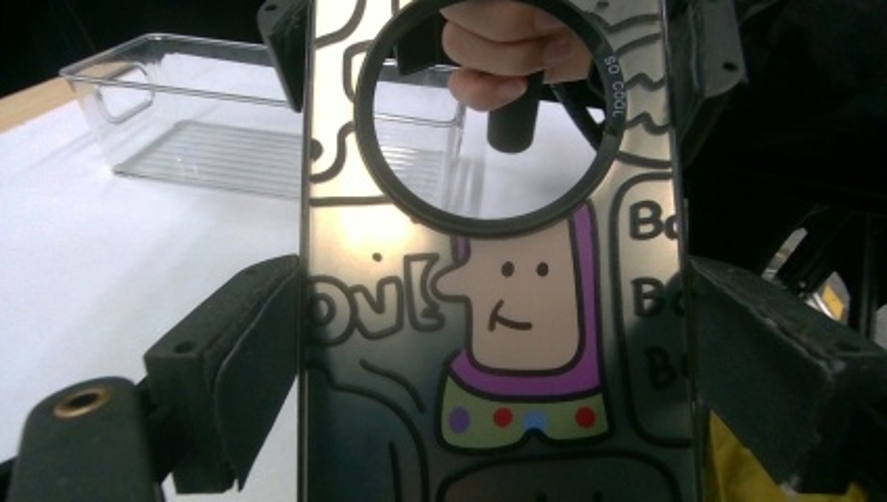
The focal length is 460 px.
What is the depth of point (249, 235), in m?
0.29
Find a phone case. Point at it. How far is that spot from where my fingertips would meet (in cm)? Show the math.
Where the fingertips would meet: at (482, 281), depth: about 11.4 cm
Phone case: at (496, 375), depth: about 8.2 cm
Forward = object depth - fingertip depth = 8.2 - 11.4 = -3.2 cm
Right of the fingertips: about 0.0 cm
Down from the fingertips: about 1.5 cm
Total distance = sqrt(forward^2 + right^2 + down^2) = sqrt((-3.2)^2 + 0.0^2 + 1.5^2) = 3.5 cm
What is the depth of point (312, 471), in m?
0.08
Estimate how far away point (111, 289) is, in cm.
24.7
